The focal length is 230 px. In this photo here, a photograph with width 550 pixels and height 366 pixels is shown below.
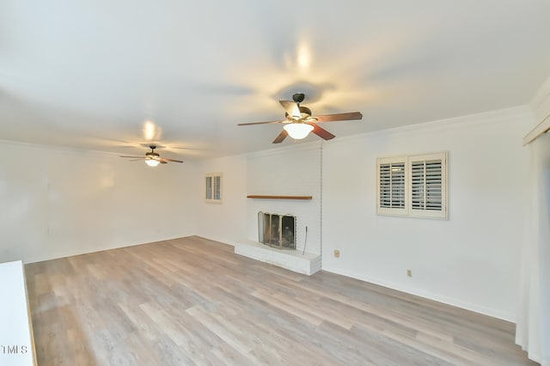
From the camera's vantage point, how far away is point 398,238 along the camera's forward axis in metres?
3.53

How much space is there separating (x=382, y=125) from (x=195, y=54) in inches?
109

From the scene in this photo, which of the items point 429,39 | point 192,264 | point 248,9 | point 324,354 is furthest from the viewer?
point 192,264

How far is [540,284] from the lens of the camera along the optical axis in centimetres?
197

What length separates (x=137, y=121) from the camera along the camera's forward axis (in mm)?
3184

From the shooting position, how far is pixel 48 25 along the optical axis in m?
1.33

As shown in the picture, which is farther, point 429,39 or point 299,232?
point 299,232

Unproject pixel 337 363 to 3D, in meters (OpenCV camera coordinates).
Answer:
(0.55, 1.59, 2.05)

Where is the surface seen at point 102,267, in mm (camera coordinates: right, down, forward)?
(-3288, 1615, 4441)

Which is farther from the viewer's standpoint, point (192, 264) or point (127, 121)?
point (192, 264)

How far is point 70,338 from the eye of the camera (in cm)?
238

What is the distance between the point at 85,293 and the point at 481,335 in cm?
498

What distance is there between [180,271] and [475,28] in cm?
479

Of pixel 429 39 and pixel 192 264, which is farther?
pixel 192 264

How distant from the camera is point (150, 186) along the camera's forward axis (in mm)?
6531

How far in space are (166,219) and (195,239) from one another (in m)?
1.04

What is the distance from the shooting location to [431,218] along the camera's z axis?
3.23 meters

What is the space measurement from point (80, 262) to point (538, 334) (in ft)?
22.3

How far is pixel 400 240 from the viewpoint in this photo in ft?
11.5

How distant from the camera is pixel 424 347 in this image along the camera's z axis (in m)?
2.24

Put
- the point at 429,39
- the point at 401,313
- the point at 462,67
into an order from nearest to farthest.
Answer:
1. the point at 429,39
2. the point at 462,67
3. the point at 401,313

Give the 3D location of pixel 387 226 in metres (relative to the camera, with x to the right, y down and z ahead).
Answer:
(1.75, 0.68, 3.64)

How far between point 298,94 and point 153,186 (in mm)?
5785
